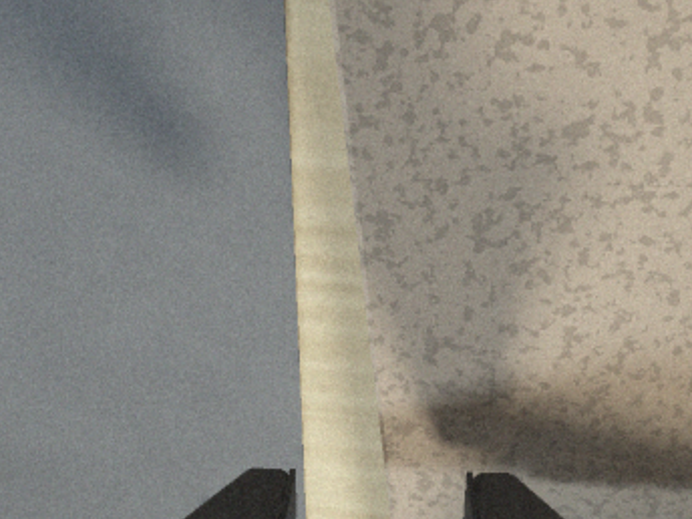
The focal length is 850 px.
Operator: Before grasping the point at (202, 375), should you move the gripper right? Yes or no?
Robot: No.
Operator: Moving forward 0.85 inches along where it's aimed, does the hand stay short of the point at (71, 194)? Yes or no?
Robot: Yes.
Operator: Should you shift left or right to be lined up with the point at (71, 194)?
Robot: Going by the photo, left.
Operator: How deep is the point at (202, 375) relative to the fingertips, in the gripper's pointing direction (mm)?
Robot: Something like 54 millimetres.
